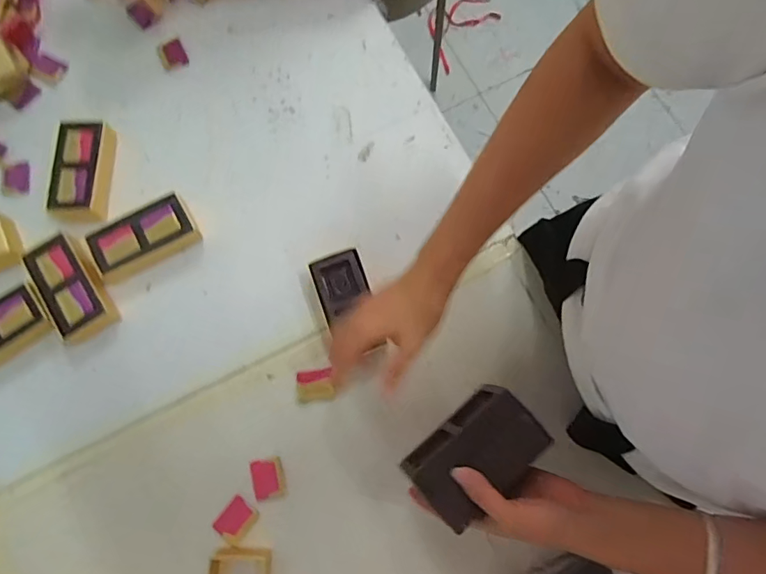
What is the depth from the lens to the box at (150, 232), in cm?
53.0
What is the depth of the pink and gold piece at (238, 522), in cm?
48.8
